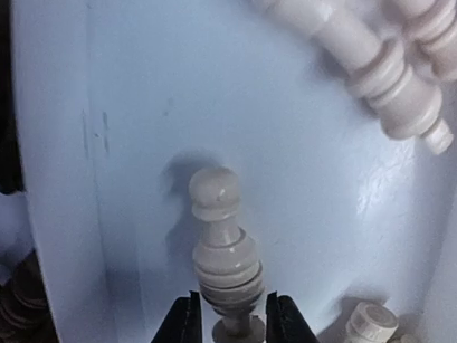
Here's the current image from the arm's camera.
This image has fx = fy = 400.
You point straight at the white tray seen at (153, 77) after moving 1.9 cm to the left and 5.4 cm up.
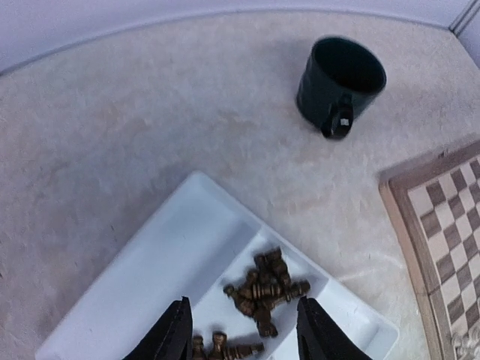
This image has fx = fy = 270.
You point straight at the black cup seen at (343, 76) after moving 13.0 cm to the right and 7.2 cm up.
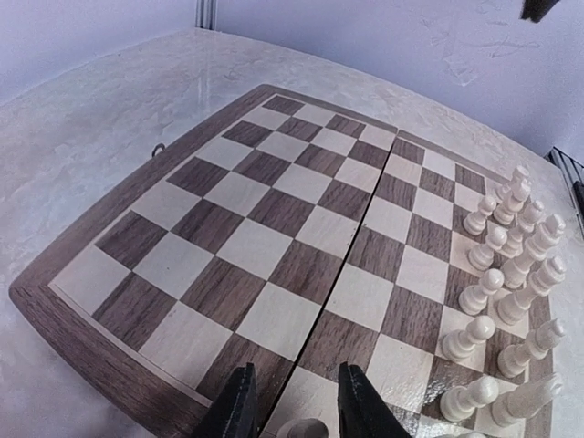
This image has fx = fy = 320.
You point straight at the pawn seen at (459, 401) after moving 6.8 cm to the right and 2.8 cm down.
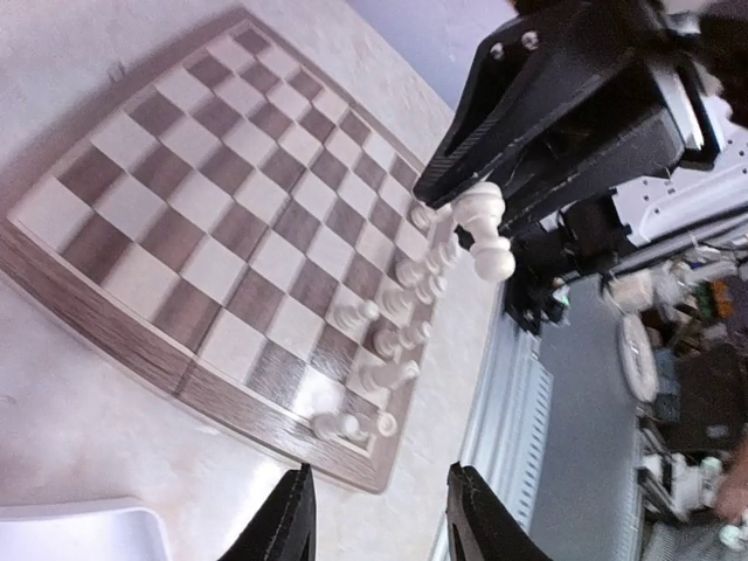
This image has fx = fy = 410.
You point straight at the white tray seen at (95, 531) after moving 13.9 cm to the left and 8.6 cm down.
